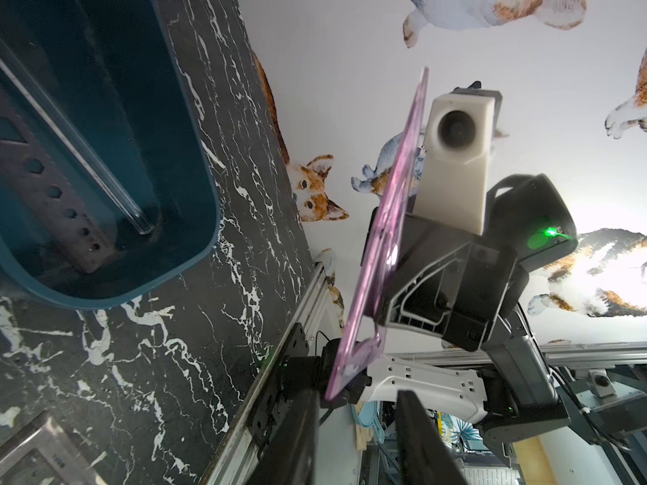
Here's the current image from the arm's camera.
Tell me whether the jaws would still fall short of the perforated strip near (x=31, y=166) once pushed 0.064 meters along their axis. Return a boolean. Answer: True
What planar move lines the claw up with the perforated strip near (x=31, y=166), no forward motion (m)? Answer: 0.225 to the left, then 0.047 up
